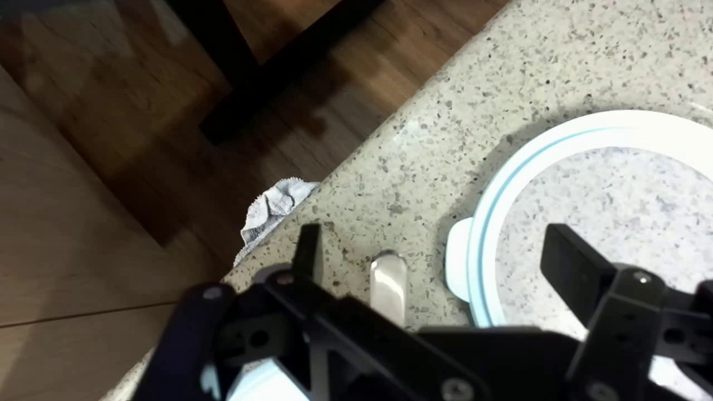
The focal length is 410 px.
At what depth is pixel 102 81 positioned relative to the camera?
1232mm

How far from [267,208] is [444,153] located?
6.34 inches

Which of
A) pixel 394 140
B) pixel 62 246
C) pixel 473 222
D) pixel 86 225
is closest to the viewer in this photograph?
pixel 473 222

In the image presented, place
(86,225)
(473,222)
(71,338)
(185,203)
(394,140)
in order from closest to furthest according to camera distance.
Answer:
(473,222) → (394,140) → (71,338) → (86,225) → (185,203)

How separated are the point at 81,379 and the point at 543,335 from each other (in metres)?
0.548

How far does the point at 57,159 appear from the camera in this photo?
933 millimetres

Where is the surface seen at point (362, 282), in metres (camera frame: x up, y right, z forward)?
(-0.048, 0.002, 0.240)

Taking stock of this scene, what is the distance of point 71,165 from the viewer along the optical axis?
0.959 m

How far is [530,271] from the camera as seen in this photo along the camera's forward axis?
0.237 meters

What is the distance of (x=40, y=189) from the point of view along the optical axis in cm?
75.5

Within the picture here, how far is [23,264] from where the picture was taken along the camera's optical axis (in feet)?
1.803

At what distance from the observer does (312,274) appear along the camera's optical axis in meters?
0.127

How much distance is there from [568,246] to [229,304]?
4.46 inches

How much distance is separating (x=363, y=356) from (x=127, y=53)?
144.8 cm

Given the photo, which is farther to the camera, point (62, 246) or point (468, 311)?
point (62, 246)

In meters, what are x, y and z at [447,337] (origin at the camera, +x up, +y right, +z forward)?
(-0.032, 0.021, 0.096)

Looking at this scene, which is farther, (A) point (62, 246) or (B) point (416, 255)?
(A) point (62, 246)

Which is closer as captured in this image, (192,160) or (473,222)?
(473,222)

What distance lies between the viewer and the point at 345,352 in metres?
0.084

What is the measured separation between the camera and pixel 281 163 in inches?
45.42

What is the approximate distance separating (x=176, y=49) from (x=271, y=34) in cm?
29.2

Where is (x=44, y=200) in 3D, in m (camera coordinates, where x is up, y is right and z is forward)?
(0.002, -0.564, 0.733)

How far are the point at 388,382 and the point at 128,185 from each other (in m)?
1.271
